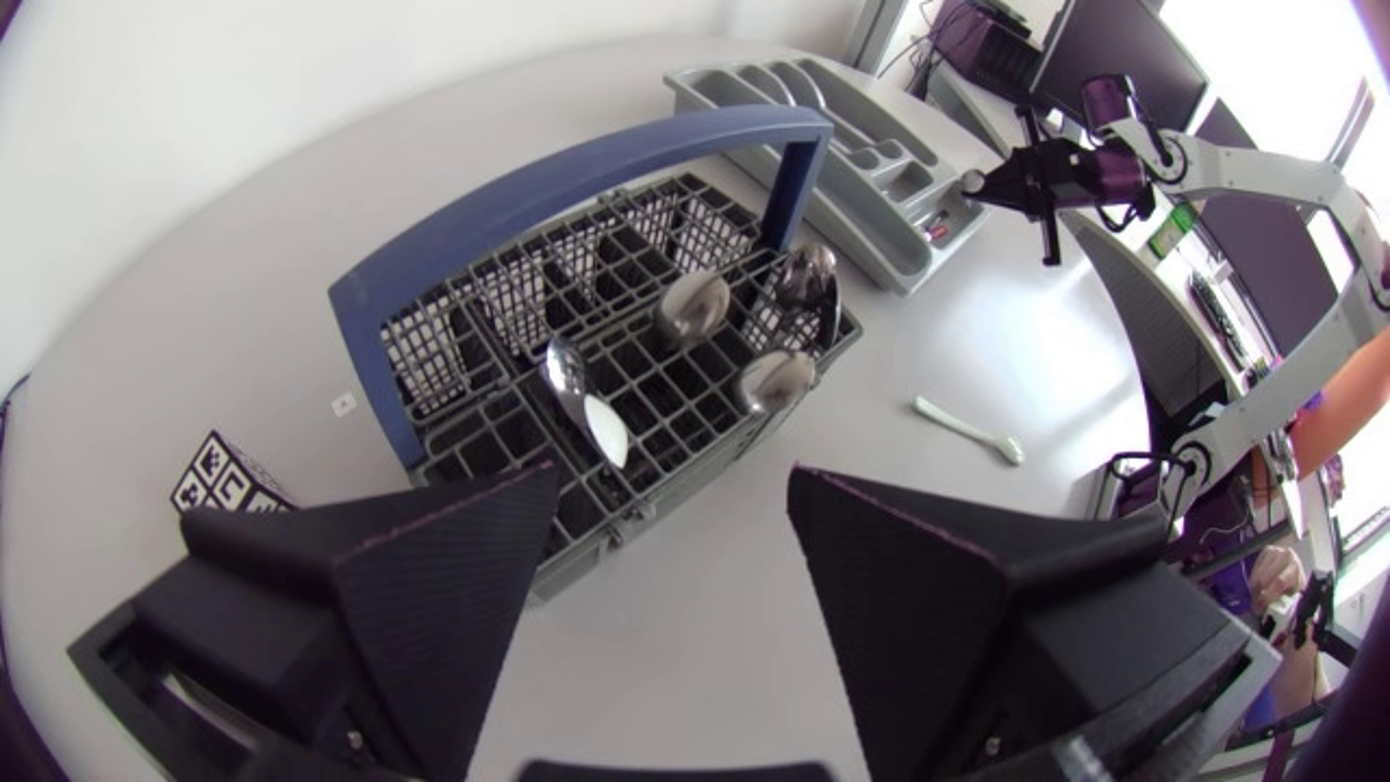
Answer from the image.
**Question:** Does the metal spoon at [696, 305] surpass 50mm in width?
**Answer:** no

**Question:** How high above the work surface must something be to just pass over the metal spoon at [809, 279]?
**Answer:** 150mm

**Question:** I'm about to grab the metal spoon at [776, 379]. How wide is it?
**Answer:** 35mm

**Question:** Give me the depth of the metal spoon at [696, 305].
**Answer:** 213mm

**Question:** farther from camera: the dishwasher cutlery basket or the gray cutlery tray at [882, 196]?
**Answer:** the gray cutlery tray

